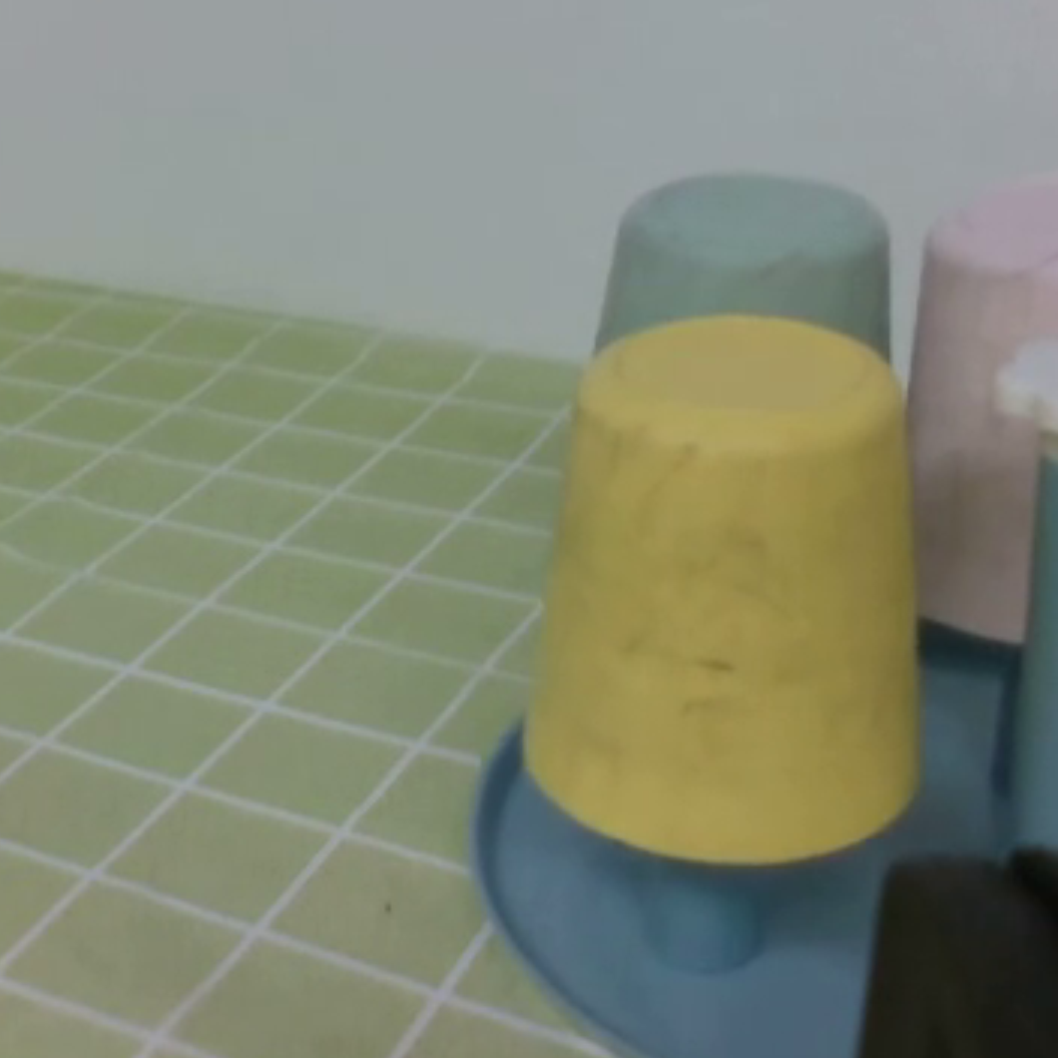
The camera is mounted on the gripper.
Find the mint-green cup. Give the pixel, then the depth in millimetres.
740,272, 378 millimetres

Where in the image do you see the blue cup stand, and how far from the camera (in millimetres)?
740,1005, 383 millimetres

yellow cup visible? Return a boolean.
True

